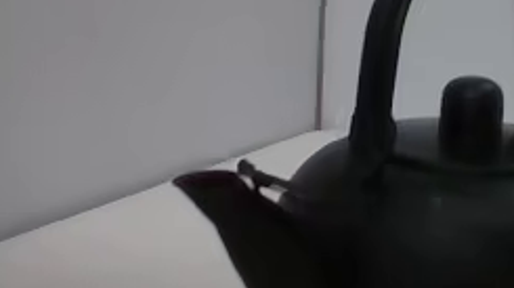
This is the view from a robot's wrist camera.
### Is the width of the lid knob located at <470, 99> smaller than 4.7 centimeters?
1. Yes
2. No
1.

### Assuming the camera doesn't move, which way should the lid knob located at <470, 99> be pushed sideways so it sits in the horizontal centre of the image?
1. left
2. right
1.

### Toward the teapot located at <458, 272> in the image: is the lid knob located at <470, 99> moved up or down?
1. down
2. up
1.

